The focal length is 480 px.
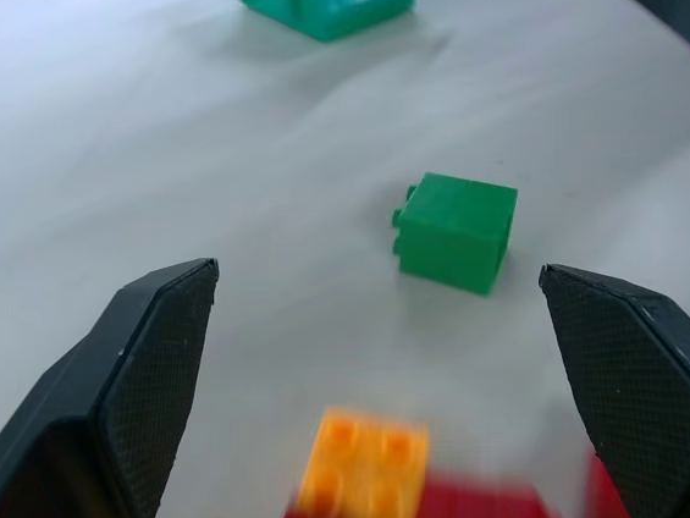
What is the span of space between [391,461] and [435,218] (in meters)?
0.088

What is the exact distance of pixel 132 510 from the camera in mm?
65

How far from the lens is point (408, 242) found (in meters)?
0.184

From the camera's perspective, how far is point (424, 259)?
0.186 m

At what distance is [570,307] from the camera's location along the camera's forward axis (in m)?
0.092

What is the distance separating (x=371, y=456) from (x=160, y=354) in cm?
7.2

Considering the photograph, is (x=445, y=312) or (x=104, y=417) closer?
(x=104, y=417)

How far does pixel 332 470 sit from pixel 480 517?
0.038 meters

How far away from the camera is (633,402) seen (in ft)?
0.236

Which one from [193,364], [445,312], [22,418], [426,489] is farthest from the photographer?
[445,312]

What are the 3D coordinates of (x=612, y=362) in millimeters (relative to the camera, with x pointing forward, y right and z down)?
(77, 43, 17)

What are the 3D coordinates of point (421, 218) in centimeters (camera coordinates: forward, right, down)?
(17.7, 2.8, -1.5)

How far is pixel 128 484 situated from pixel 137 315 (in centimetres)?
2.2

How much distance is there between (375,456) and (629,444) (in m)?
0.066

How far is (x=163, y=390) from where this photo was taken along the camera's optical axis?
0.240ft

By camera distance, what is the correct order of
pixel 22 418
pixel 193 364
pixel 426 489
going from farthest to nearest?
pixel 426 489 → pixel 193 364 → pixel 22 418

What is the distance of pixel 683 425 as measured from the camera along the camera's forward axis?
0.062 m

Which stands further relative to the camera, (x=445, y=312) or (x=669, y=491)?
(x=445, y=312)

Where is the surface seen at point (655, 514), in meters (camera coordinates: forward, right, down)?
(0.067, 0.043, 0.036)

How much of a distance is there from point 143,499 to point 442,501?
0.079 m

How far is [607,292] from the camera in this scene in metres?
0.080

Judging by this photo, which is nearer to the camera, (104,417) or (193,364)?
(104,417)

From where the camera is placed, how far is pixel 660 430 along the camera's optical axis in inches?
2.61
